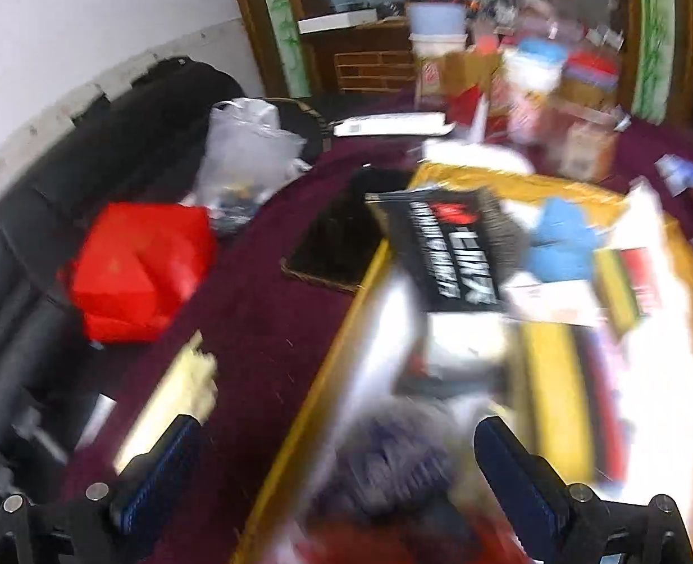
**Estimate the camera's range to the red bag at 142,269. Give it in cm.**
55.8 cm

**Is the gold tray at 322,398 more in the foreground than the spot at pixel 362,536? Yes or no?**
no

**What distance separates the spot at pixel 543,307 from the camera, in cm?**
16.8 cm

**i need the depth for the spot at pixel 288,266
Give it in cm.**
25.0 cm

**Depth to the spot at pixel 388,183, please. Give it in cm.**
30.6 cm

